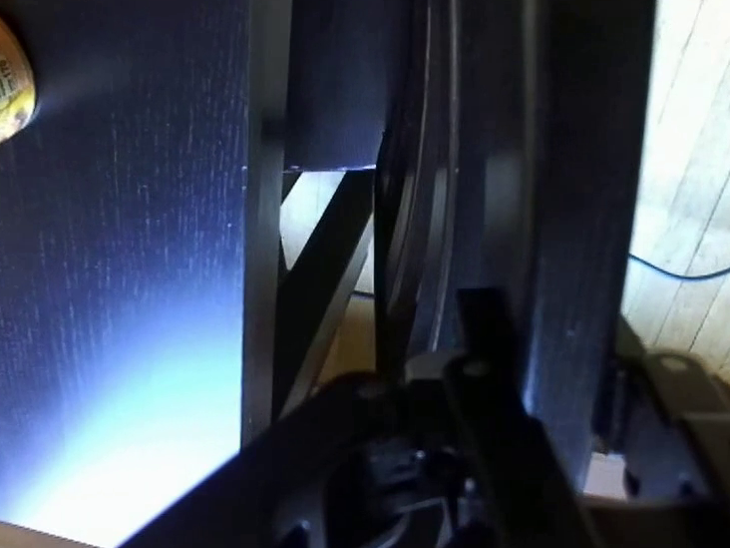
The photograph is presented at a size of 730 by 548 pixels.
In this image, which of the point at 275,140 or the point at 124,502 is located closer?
the point at 275,140

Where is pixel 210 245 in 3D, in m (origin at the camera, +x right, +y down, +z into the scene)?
(-0.088, -0.017, 0.426)

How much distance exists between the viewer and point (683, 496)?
10.1 cm

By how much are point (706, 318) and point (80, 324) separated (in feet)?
3.617

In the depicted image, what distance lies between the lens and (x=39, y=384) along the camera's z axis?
21.02 inches

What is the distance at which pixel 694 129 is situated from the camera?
1079 millimetres

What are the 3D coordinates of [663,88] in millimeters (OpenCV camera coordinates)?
(444, -276, 1056)

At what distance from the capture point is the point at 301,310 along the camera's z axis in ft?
2.611

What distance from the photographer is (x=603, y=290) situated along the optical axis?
12.1 cm

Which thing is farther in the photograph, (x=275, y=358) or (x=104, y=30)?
(x=275, y=358)

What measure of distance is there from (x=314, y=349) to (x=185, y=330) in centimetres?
32.8

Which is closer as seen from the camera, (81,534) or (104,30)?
(104,30)

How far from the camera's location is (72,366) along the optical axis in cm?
51.5

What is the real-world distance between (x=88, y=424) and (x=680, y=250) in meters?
0.989

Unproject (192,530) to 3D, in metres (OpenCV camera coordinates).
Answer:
(-0.021, 0.031, 0.092)

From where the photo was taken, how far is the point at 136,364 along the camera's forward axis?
49.9 cm

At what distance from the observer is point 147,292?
459 millimetres

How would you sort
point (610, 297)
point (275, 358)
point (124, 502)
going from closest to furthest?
point (610, 297), point (124, 502), point (275, 358)

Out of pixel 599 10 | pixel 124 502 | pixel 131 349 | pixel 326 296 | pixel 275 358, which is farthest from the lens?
pixel 326 296

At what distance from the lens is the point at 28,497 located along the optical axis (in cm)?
62.2

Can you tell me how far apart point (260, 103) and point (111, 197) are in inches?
4.27

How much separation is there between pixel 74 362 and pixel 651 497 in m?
0.464

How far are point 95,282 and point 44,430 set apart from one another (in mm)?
166
